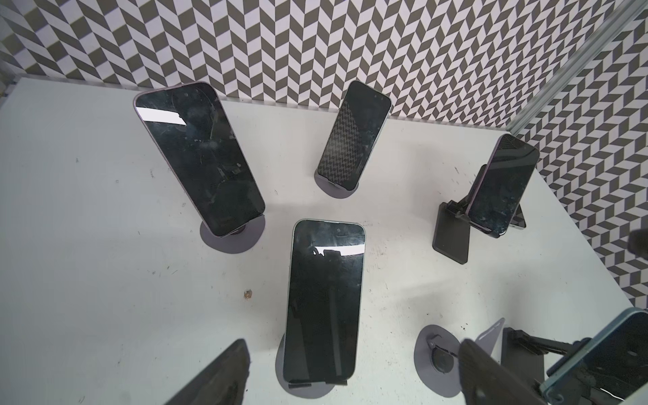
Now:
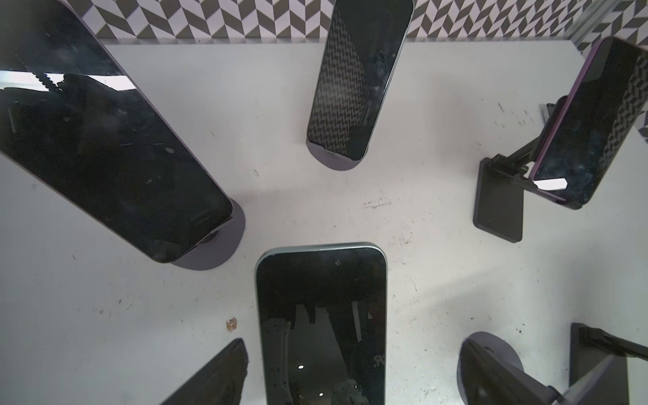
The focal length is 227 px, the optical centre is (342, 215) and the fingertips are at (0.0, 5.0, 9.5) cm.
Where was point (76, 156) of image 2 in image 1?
[192, 161]
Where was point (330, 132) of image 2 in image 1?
[333, 170]
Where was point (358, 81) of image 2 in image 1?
[356, 141]
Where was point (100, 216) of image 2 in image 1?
[192, 197]
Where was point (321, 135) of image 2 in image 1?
[328, 173]
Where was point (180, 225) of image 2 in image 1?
[232, 212]
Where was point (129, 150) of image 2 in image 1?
[218, 162]
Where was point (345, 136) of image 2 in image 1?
[343, 175]
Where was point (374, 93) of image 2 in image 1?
[365, 149]
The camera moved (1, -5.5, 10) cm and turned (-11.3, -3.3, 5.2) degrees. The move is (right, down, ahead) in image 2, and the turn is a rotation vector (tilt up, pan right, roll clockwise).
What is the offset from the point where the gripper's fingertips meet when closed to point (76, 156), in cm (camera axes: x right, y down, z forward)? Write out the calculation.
Match in image 1: (192, 161)
Lens distortion: small
Corrected for the turn = (192, 161) rotated by (11.3, 3.3, -5.2) degrees = (195, 128)
Shift in x = 195 - 76 = 119 px
Pixels from centre = 195 - 342 = -147 px
Depth = (focal length · move right - pixels from centre · move ahead) / shift = (227 · 1 - (-147) · 10) / 119 = (227 - (-1470)) / 119 = 1697 / 119 = 14.3 cm
Right of the camera ≈ -16.8 cm
Down from the camera ≈ -3.5 cm
From the fingertips = (right, down, depth) - fingertips = (-16.8, -3.5, 14.3) - (0.0, 5.0, 9.5) = (-16.8, -8.5, 4.8) cm
Between the fingers? no
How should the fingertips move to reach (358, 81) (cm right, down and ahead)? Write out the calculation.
Match in image 1: (356, 141)
Lens distortion: small
Corrected for the turn = (356, 141) rotated by (11.3, 3.3, -5.2) degrees = (361, 85)
Shift in y = 85 - 81 = 4 px, too small to triangulate
Estimated depth ≈ 24.0 cm
Right of the camera ≈ 1.7 cm
Down from the camera ≈ -13.3 cm
From the fingertips = (right, down, depth) - fingertips = (1.7, -13.3, 24.0) - (0.0, 5.0, 9.5) = (1.7, -18.3, 14.5) cm
Between the fingers? no
